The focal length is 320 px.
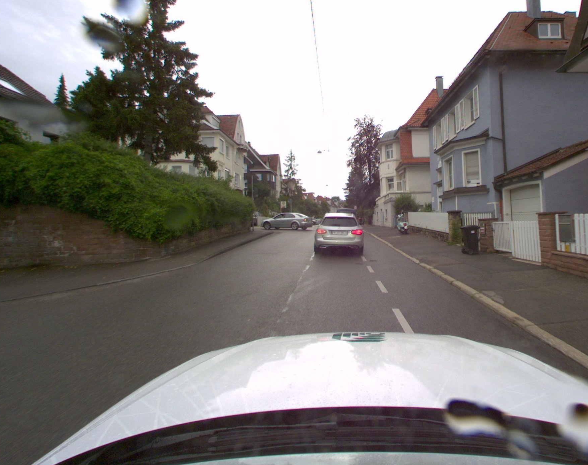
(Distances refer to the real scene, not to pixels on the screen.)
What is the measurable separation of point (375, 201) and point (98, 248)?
1268 inches

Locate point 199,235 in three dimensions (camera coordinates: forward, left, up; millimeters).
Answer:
(14541, 3733, -77)

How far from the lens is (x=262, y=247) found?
14.1 m

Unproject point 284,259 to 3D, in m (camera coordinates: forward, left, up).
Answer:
(10.44, 0.18, -0.80)

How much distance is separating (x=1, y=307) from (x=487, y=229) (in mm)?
11359

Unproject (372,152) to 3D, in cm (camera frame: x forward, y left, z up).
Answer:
(4104, -1066, 1043)

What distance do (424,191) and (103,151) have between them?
2290 centimetres

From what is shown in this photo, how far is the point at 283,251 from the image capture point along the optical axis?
12.2 meters

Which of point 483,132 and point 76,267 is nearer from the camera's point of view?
point 76,267

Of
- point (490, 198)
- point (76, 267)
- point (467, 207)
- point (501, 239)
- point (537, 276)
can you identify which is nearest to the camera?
point (537, 276)

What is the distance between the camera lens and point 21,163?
1151 cm

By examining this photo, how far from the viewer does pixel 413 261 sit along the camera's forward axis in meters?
9.33

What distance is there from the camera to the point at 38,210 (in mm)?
12275

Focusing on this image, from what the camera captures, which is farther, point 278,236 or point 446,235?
point 278,236

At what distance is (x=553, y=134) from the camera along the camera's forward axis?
1183 cm

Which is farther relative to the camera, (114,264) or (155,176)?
(155,176)

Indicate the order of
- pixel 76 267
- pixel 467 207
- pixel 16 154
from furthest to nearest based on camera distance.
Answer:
1. pixel 467 207
2. pixel 16 154
3. pixel 76 267

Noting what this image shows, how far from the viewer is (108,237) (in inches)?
474

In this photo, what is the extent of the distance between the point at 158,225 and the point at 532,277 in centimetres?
1072

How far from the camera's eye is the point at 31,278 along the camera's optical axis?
366 inches

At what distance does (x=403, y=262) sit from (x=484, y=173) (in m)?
7.34

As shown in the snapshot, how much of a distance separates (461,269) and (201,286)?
586 cm

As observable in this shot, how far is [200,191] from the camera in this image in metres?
13.9
